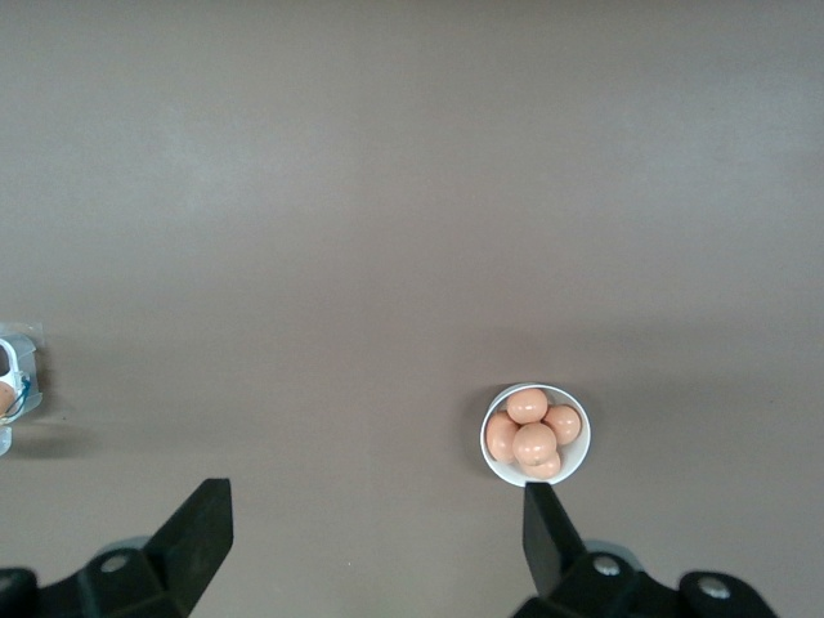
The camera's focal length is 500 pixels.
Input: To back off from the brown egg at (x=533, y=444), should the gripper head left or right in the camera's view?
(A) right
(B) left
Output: B
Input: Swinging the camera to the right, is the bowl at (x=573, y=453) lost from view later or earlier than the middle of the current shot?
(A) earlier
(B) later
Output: B
